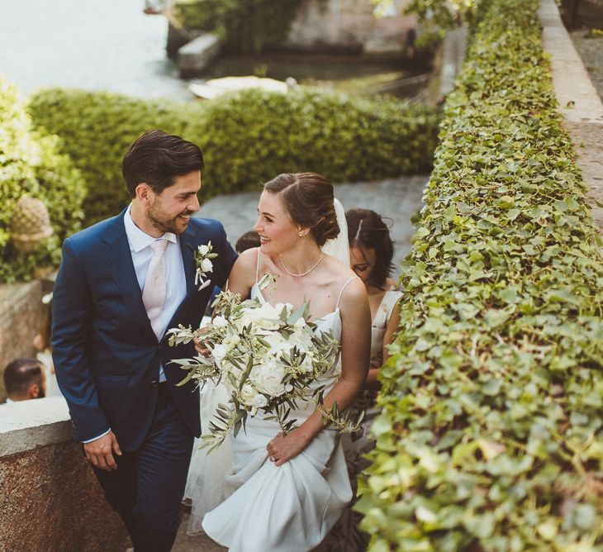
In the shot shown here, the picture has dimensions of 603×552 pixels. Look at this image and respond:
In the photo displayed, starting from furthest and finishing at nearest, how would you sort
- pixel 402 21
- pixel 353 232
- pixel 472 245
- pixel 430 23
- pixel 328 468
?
pixel 402 21
pixel 430 23
pixel 353 232
pixel 328 468
pixel 472 245

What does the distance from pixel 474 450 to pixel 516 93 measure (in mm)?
4033

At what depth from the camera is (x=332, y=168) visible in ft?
32.8

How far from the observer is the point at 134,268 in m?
2.96

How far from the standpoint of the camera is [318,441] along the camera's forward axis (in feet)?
9.86

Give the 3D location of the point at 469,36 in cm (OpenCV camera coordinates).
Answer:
(307, -436, 1165)

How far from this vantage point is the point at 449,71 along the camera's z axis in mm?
13391

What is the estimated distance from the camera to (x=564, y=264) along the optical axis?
2408 millimetres

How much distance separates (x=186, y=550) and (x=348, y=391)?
1557 millimetres

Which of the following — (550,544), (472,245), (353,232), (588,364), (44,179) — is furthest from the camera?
(44,179)

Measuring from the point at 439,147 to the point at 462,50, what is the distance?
11.5 m

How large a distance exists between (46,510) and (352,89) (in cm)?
1859

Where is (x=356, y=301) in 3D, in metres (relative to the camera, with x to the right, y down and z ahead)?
(0.26, 0.12, 3.03)

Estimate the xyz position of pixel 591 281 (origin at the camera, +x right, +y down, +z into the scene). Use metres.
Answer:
(1.04, 0.02, 2.28)

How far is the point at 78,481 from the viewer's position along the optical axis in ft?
11.9

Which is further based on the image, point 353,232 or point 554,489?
point 353,232

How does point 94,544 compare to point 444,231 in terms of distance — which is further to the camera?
point 94,544

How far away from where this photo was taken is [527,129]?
4082 mm

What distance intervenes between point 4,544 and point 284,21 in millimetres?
24013

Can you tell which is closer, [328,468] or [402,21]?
[328,468]

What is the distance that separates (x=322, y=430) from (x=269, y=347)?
0.64 metres

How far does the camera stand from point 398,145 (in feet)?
32.8

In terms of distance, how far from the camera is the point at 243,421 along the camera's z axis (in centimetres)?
281
